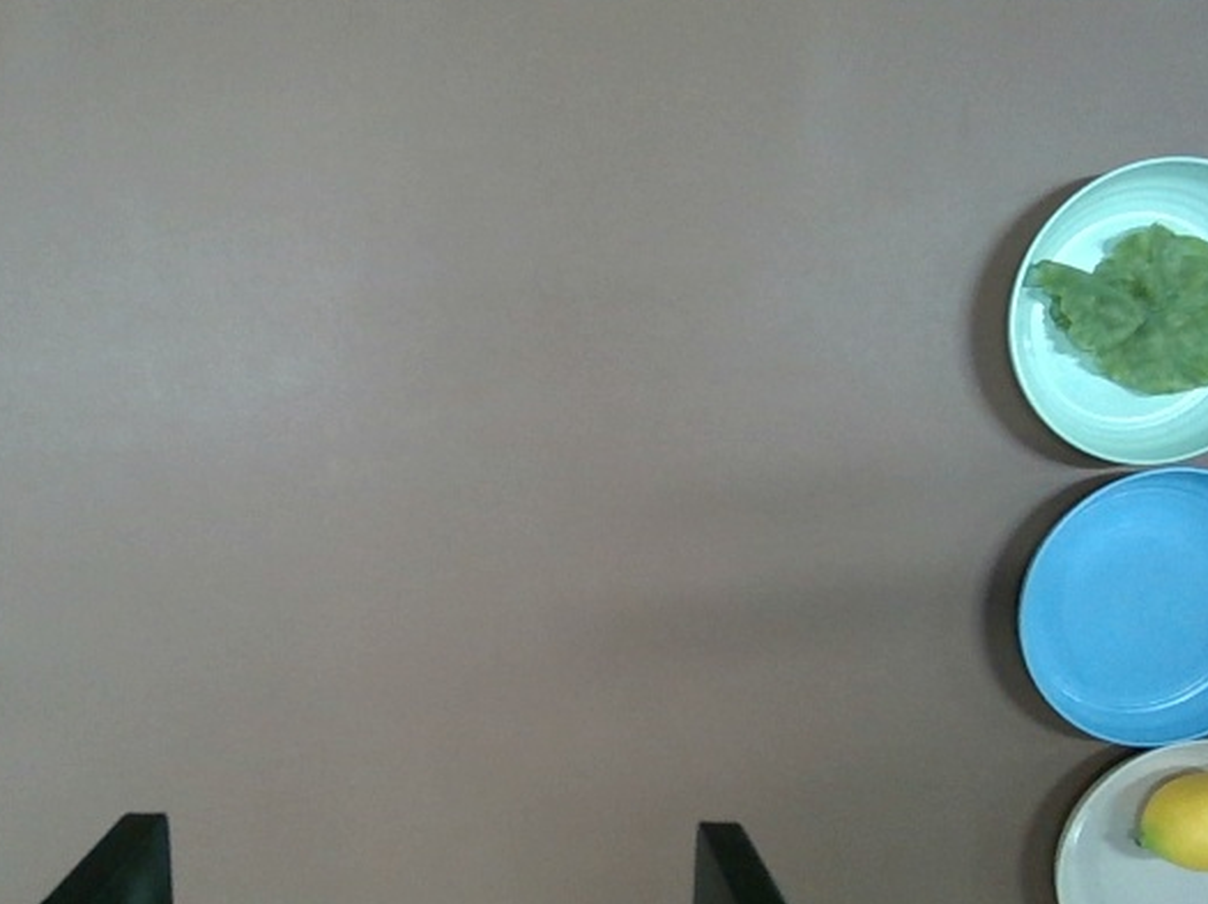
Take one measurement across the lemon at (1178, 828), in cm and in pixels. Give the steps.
Real span: about 6.1 cm
Opposite edges: (1178, 776), (1178, 866)
Span in the image = 866 - 776 = 90 px
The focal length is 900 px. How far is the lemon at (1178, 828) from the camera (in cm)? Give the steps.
Depth = focal length * real span / span in the image = 900 * 6.1 / 90 = 61.0 cm
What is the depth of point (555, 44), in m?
0.585
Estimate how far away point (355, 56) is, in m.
0.585
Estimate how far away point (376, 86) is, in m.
0.588
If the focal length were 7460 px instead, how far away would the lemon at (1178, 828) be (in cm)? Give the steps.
Depth = focal length * real span / span in the image = 7460 * 6.1 / 90 = 505.6 cm
